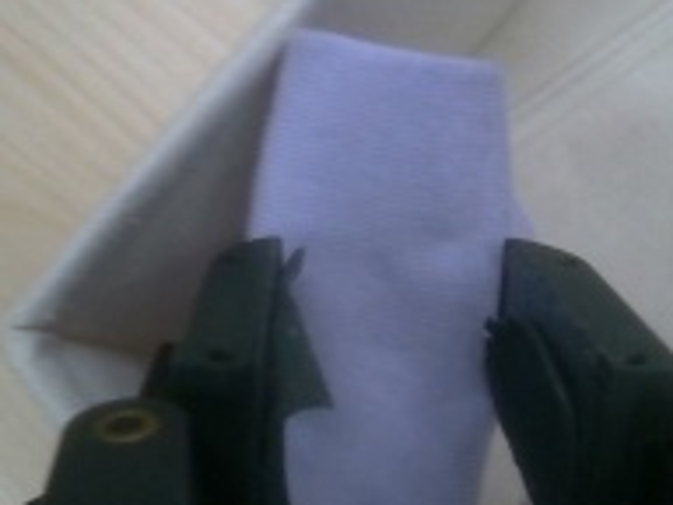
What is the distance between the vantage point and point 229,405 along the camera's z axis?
2.77 inches

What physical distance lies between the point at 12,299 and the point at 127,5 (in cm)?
9.3

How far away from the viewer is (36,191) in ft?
0.72

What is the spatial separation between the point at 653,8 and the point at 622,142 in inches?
1.57

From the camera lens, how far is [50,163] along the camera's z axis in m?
0.22

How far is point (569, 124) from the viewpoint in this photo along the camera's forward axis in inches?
8.22

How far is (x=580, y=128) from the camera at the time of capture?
8.20 inches

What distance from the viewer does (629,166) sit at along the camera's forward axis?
0.675 feet

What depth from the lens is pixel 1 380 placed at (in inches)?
8.24

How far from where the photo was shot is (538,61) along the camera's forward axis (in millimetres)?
212

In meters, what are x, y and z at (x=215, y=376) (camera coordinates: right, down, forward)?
(-0.011, 0.011, 0.070)

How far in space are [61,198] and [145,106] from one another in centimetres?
3.6

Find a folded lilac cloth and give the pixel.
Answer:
[387,264]

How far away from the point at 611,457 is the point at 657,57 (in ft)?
0.55

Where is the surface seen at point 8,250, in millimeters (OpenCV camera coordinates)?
(-94, -1, 216)
